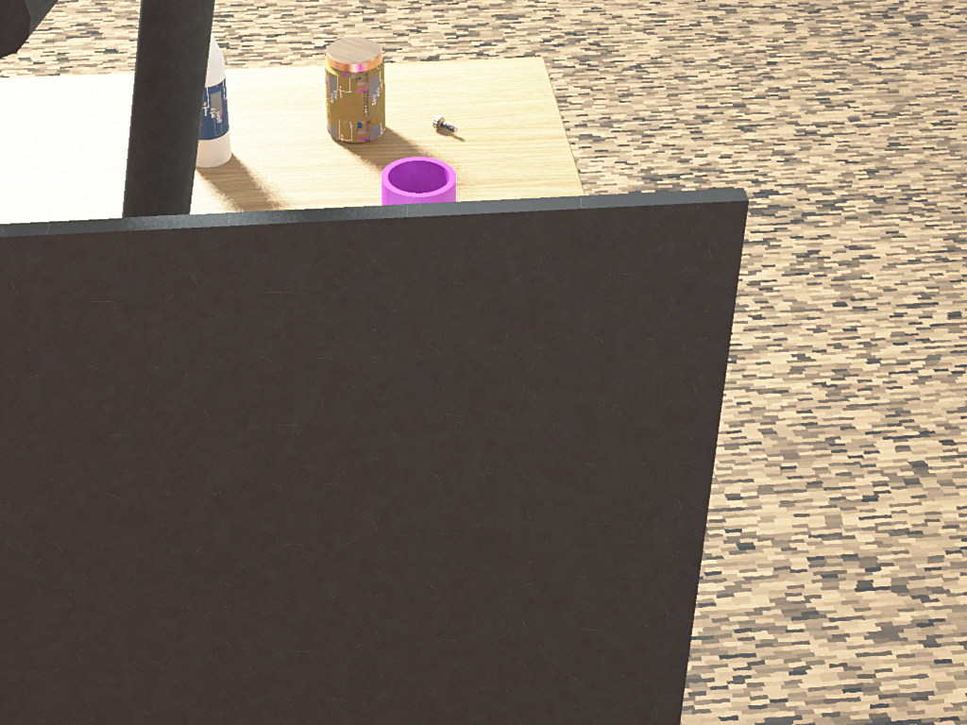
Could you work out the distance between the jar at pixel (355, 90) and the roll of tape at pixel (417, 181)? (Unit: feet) ~0.5 ft
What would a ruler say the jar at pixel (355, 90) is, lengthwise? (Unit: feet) ~0.4 ft
